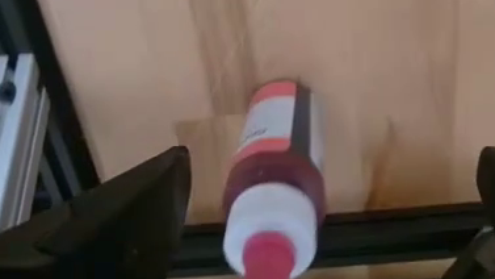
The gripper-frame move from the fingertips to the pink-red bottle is two centimetres left, two centimetres down and one centimetre forward.
